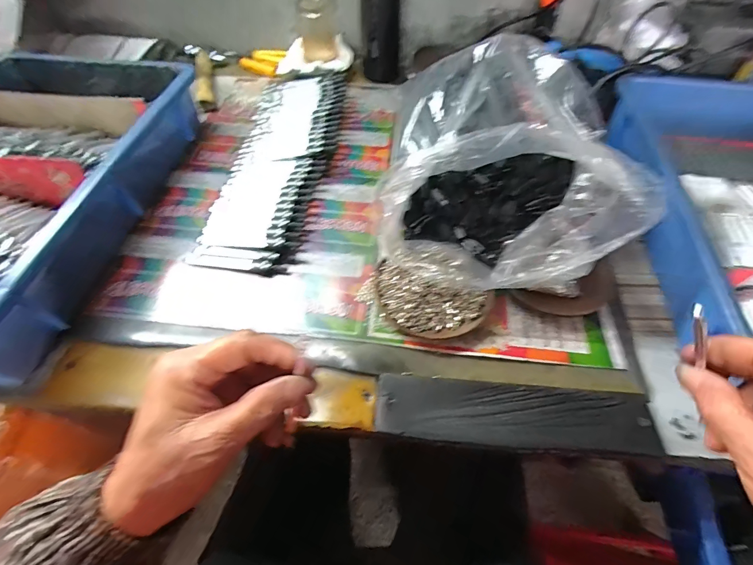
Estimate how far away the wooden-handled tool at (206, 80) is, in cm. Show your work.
Edges: (201, 48), (207, 111)
Actual size across the view ≈ 10.0 cm
Size in the image = √((207 − 201)² + (111 − 48)²) = 63 px
Focal length ≈ 340 px
Depth = focal length × actual size / size in the image = 340 × 10.0 / 63 = 54.0 cm
